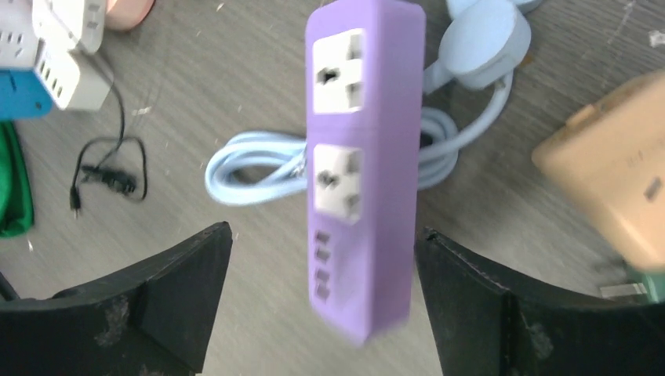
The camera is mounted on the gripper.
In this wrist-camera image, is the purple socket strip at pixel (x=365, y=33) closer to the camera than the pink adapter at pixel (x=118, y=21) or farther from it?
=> closer
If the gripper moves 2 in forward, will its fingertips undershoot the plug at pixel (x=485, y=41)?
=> yes
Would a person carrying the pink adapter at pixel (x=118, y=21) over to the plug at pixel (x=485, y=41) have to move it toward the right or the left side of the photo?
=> right
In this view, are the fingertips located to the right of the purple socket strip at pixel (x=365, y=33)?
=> no
